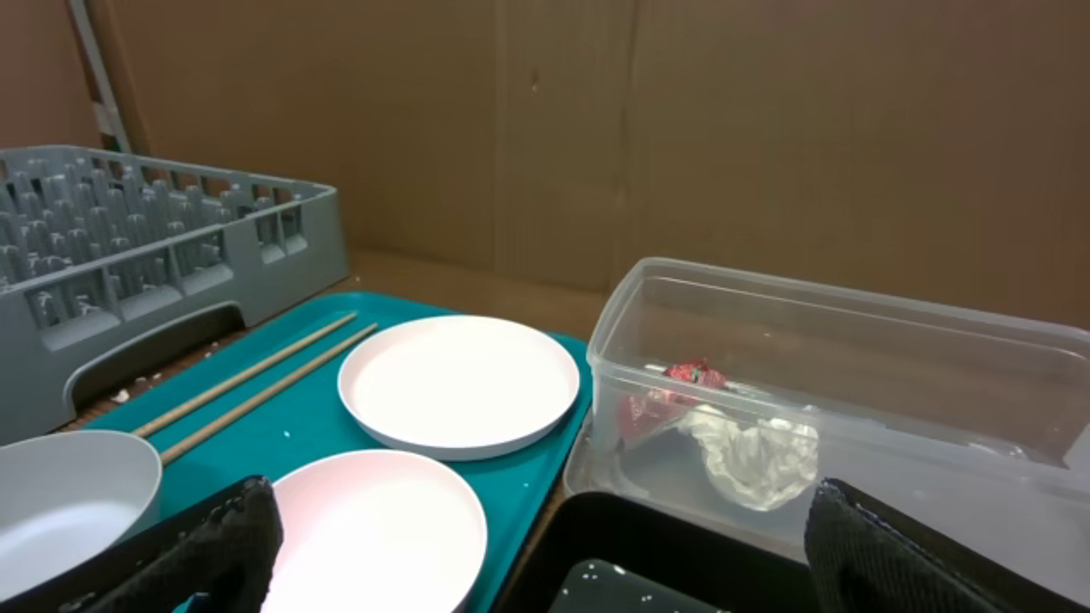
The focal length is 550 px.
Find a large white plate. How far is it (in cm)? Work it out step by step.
Position in the image: (460, 382)
Opposite edges: (339, 387), (578, 387)
Apparent size = 578 - 339 = 239 px
True size: about 17.9 cm
Depth = focal length * true size / apparent size = 550 * 17.9 / 239 = 41.2 cm
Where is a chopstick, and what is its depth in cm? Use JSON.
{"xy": [213, 392], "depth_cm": 41.7}
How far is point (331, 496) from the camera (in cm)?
29.3
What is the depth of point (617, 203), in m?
0.60
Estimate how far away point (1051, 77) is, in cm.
43.8
